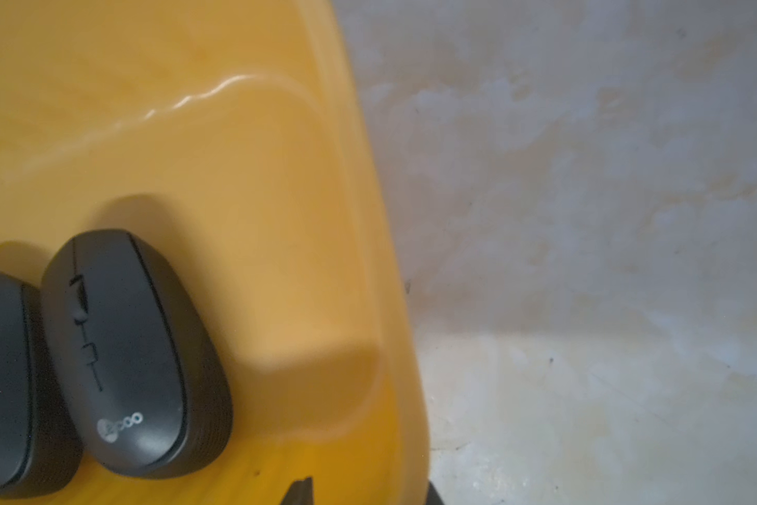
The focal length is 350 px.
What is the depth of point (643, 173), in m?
0.116
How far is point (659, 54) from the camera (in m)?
0.110
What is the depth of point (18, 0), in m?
0.095
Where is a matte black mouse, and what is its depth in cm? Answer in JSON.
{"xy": [137, 366], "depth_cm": 12.6}
